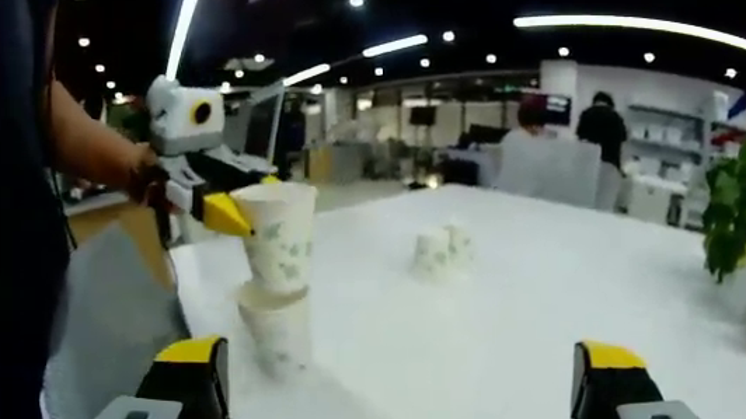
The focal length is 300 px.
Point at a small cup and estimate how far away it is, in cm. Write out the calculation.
Location: (431, 250)
Opposite edges: (431, 230), (431, 279)
Size in the image = 279 − 230 = 49 px
Physical size ≈ 8.1 cm
Depth = focal length × physical size / size in the image = 300 × 8.1 / 49 = 49.6 cm
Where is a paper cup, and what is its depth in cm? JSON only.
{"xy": [275, 320], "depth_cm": 23.0}
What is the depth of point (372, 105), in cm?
558.7
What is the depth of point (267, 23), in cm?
64.8
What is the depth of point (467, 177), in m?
4.566
